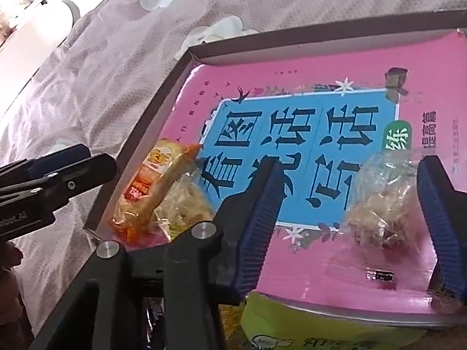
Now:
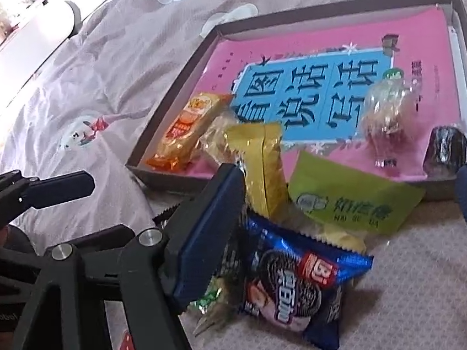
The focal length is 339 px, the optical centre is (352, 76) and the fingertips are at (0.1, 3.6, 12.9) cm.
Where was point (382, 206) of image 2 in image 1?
[367, 341]
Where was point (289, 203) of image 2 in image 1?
[245, 339]
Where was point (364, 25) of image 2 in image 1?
[364, 52]
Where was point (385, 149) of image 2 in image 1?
[378, 257]
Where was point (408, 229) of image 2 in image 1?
out of view
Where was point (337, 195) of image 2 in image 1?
[305, 336]
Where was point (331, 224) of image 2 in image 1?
out of view
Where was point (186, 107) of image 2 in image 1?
[146, 159]
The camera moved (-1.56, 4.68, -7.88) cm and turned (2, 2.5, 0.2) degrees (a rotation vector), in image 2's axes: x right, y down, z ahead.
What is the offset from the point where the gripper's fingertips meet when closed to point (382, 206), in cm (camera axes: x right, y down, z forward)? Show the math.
Match in image 1: (367, 341)
Lens distortion: too large to triangulate
Depth by eye ≈ 19.5 cm
Right of the camera ≈ 1.8 cm
Down from the camera ≈ 7.9 cm
From the fingertips = (right, down, depth) - fingertips = (1.8, 7.9, 19.5) - (0.1, 3.6, 12.9) = (1.7, 4.3, 6.6) cm
Between the fingers? no
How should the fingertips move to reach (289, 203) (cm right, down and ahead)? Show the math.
Match in image 1: (245, 339)
Lens distortion: too large to triangulate
Depth by eye ≈ 20.1 cm
Right of the camera ≈ -4.0 cm
Down from the camera ≈ 8.0 cm
From the fingertips = (right, down, depth) - fingertips = (-4.0, 8.0, 20.1) - (0.1, 3.6, 12.9) = (-4.1, 4.4, 7.2) cm
Between the fingers? no
